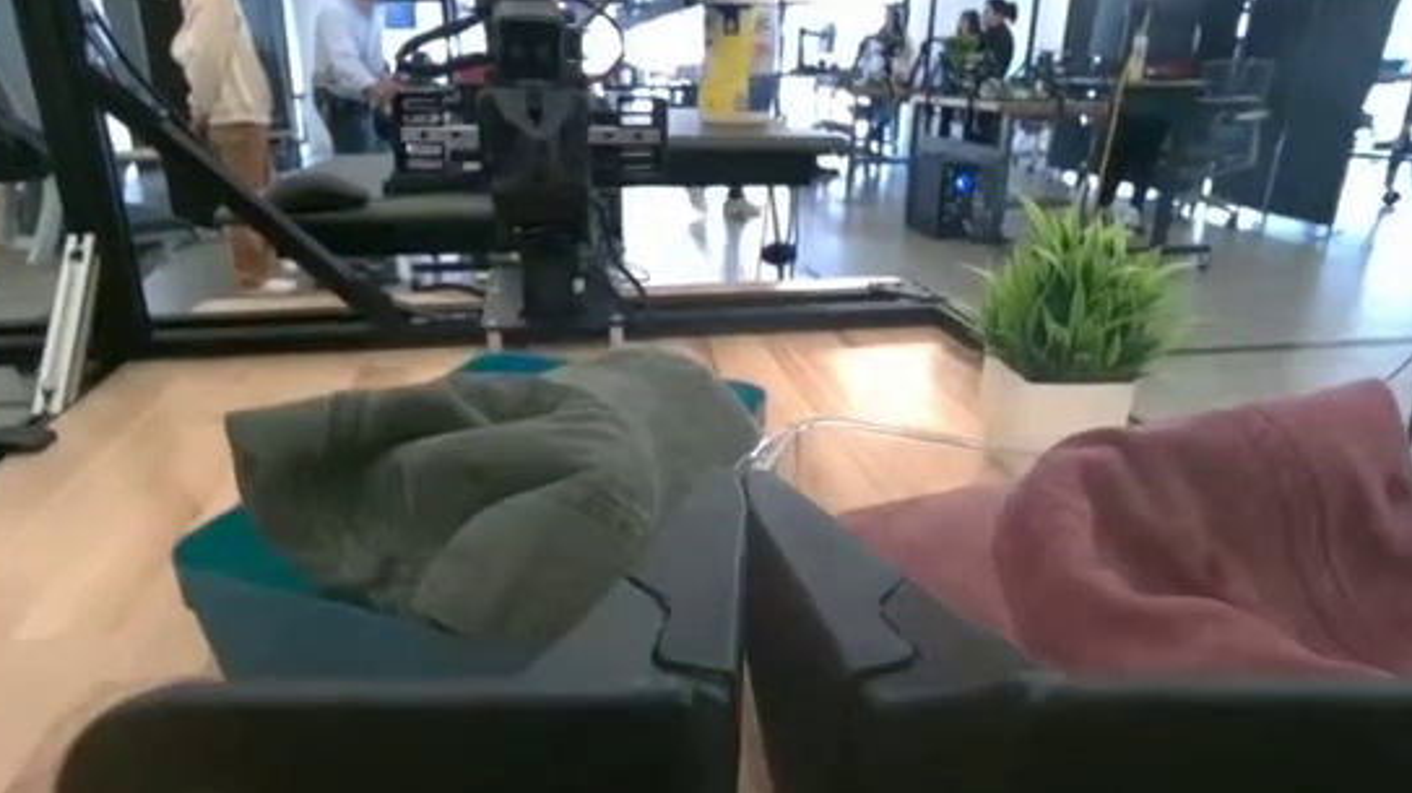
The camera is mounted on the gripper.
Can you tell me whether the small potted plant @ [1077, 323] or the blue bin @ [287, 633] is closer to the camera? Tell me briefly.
The blue bin is closer to the camera.
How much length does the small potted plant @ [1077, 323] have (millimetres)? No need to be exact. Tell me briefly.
I make the small potted plant @ [1077, 323] about 146 millimetres.
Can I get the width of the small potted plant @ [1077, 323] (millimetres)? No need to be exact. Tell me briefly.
Looks like 100 millimetres.
